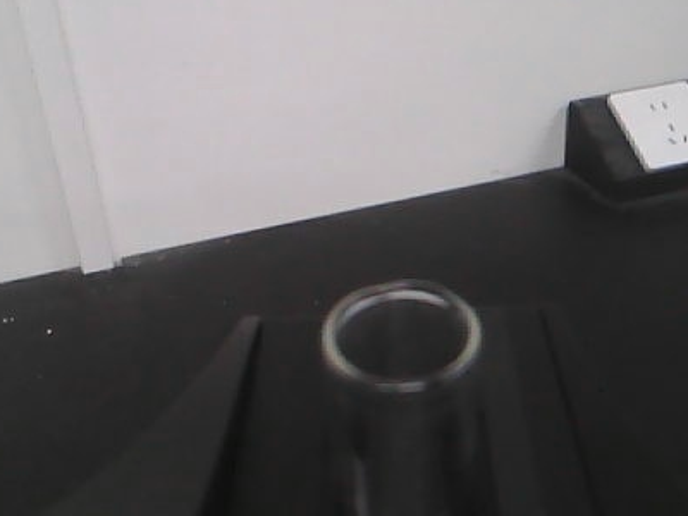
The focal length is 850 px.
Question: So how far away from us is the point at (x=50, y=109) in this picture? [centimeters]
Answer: Approximately 64.9 centimeters.

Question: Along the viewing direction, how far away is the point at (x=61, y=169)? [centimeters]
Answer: Approximately 67.3 centimeters.

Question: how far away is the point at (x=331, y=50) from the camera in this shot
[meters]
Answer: Approximately 0.691 meters.

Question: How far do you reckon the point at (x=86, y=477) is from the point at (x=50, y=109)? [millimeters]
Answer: Approximately 281 millimeters.

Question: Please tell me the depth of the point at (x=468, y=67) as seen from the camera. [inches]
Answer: Approximately 28.9 inches.

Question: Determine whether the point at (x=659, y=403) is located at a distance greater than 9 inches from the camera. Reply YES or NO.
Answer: YES.

